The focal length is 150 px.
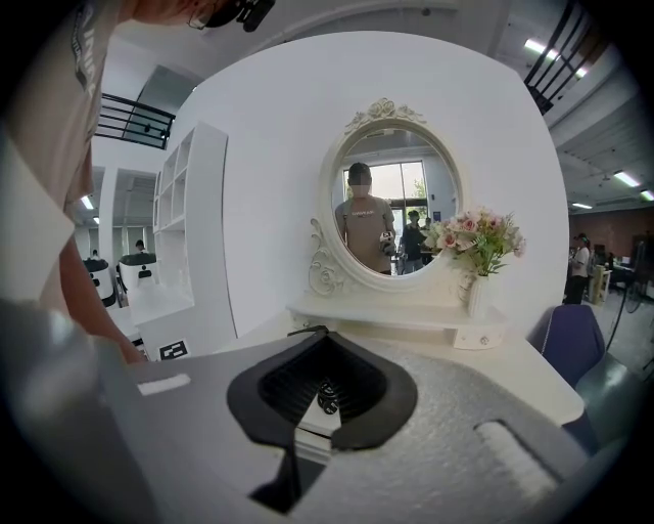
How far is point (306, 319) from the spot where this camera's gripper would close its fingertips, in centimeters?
43.7

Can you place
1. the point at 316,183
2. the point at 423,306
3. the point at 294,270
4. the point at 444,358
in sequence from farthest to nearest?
the point at 294,270 → the point at 316,183 → the point at 423,306 → the point at 444,358

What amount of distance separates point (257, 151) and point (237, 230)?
448 mm

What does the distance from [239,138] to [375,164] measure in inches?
33.97

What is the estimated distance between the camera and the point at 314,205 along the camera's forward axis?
59.1 cm

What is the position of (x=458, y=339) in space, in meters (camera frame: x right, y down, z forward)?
(0.374, 0.235, 0.331)

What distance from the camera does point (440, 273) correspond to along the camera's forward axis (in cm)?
43.3

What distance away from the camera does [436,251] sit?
0.464 m

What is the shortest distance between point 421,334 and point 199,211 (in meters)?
1.193

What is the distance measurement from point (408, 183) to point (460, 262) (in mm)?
311

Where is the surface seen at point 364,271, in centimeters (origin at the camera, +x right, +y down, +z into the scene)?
(13.2, 5.2, 53.6)

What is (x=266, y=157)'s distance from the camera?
0.673 m

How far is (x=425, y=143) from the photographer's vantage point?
0.422 meters

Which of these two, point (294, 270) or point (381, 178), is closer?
point (381, 178)

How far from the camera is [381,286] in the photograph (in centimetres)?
51.1

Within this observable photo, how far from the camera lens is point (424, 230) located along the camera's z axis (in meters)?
0.474

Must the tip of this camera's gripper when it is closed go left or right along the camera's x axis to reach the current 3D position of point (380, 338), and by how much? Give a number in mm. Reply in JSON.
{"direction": "right", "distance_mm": 183}

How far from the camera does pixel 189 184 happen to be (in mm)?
639

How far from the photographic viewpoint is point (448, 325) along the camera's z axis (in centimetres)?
33.6

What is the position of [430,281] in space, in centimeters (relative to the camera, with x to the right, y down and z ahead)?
(33.9, 8.2, 44.8)

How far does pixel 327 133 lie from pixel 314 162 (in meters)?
0.136

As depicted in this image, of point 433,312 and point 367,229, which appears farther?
point 367,229

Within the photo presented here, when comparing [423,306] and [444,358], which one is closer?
[444,358]

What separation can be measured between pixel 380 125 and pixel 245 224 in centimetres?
77.5

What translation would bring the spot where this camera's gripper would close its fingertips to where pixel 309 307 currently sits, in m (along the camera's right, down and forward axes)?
(-0.056, 0.125, 0.420)

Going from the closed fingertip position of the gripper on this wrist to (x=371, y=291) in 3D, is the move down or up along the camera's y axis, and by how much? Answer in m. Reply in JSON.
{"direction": "down", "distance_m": 0.068}

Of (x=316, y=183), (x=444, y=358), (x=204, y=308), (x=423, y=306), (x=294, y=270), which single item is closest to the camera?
(x=444, y=358)
